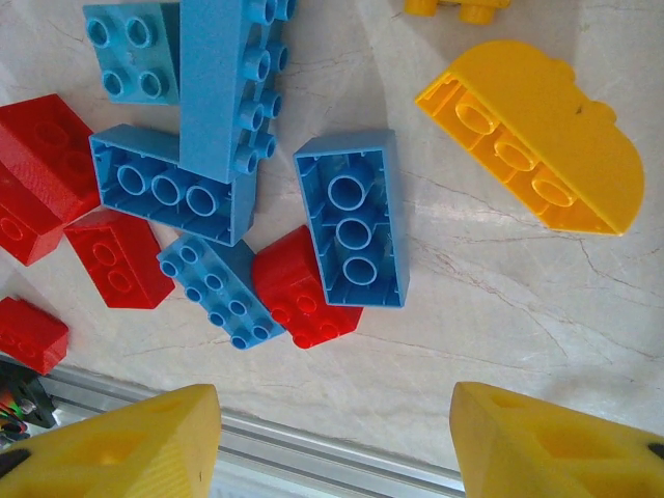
Along the camera's viewing axis, the upside-down blue brick at x=353, y=219 is 14.3cm out.
The actual length of the rounded yellow brick at x=541, y=146 is close to 6.2cm.
In reality, the rounded yellow brick at x=541, y=146 is 3.6cm wide.
Of the red brick at x=301, y=296 and the rounded yellow brick at x=541, y=146, the one farther from the camera is the red brick.
